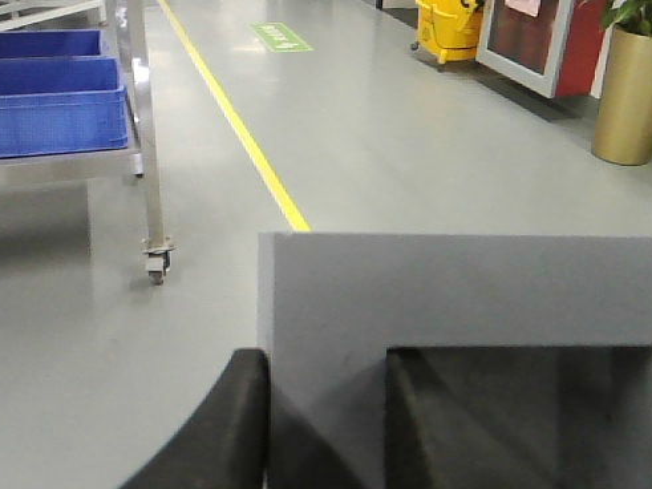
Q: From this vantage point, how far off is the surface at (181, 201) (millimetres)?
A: Estimated at 2125 mm.
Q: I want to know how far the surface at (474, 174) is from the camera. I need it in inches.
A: I'd say 104.5 in.
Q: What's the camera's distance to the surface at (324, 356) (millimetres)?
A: Roughly 112 mm from the viewpoint.
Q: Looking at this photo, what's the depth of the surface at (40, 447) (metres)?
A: Roughly 1.369 m from the viewpoint.
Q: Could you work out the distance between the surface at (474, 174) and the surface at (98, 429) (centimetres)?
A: 178.7 cm
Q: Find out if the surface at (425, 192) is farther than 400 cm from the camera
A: no
